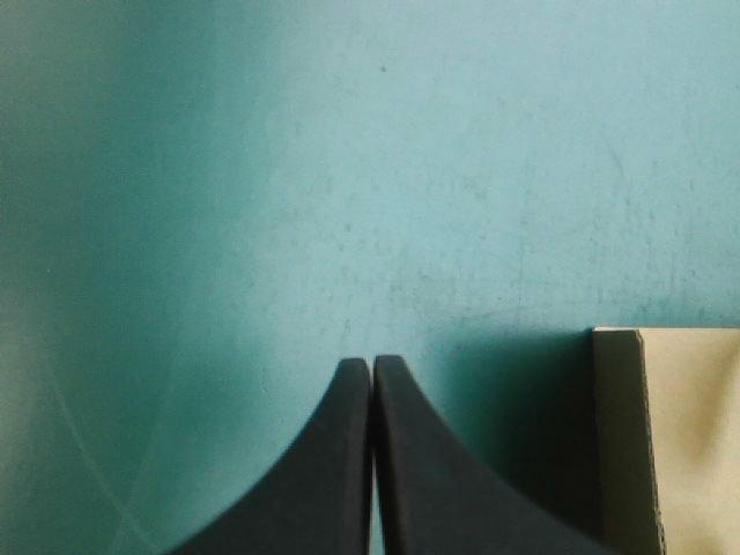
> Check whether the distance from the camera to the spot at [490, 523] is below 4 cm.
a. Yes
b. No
b.
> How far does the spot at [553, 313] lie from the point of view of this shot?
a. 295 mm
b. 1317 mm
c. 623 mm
a.
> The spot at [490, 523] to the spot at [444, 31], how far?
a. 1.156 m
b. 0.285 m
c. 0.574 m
b.
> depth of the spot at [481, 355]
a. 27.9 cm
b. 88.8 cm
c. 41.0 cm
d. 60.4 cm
a.
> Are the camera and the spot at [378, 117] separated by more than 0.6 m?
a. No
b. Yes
a.
